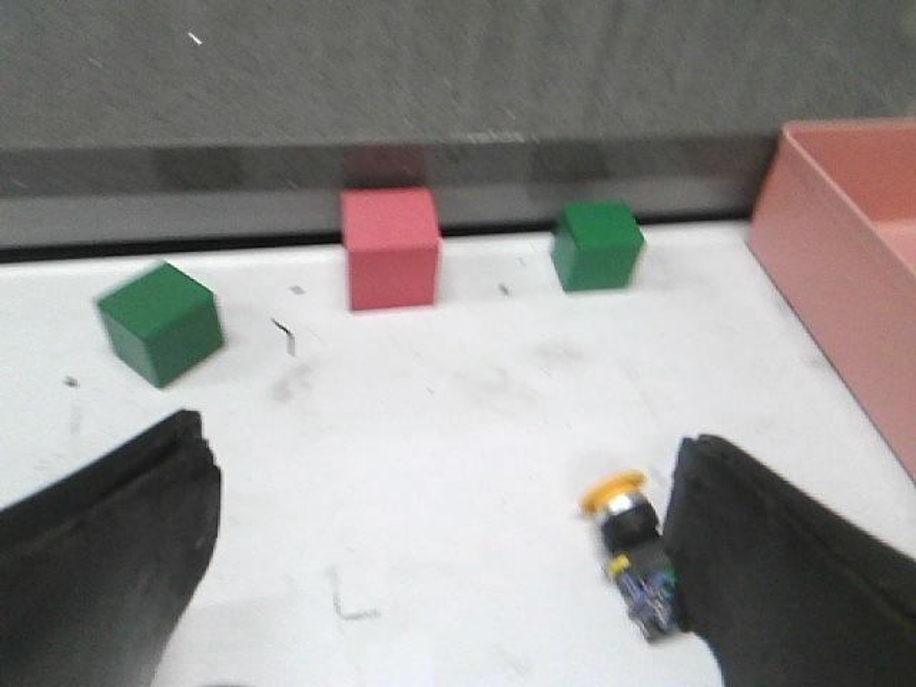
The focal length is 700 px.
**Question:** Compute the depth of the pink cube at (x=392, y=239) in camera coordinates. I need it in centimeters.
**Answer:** Estimated at 44.2 centimetres.

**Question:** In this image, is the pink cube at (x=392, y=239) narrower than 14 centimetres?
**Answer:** Yes

